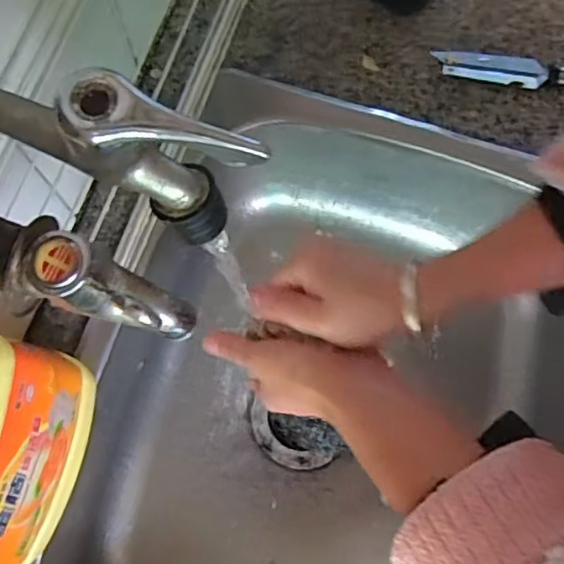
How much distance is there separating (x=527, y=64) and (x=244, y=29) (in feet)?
0.857

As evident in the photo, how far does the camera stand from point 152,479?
2.046 feet

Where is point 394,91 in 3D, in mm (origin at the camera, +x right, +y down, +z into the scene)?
(102, -174, 561)

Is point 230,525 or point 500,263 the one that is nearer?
point 500,263

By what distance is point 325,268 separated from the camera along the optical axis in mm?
388

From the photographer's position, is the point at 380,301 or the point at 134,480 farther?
the point at 134,480

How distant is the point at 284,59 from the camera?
56.2 centimetres

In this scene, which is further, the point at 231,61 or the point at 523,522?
the point at 231,61

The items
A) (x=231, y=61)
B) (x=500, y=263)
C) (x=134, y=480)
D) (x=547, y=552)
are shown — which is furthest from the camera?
(x=134, y=480)

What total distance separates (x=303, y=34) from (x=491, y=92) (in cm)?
18.0

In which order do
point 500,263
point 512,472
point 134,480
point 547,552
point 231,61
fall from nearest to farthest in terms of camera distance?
point 547,552 → point 512,472 → point 500,263 → point 231,61 → point 134,480

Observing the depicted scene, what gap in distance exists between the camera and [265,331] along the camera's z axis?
1.387 feet

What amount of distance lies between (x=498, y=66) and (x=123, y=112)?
0.475 m

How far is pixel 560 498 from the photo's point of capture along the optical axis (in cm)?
29.3

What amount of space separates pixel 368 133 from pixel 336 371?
0.259 meters

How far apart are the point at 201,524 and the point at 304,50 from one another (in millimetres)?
474

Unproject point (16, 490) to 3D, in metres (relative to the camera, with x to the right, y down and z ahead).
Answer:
(-0.160, 0.125, 0.363)

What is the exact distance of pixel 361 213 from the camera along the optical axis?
667 millimetres

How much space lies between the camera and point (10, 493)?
1.177 feet

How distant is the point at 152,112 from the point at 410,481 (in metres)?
0.238

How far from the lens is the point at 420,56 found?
0.570 m

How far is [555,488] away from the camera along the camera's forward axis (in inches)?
11.71

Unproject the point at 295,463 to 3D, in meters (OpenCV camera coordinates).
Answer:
(0.013, 0.185, 0.642)
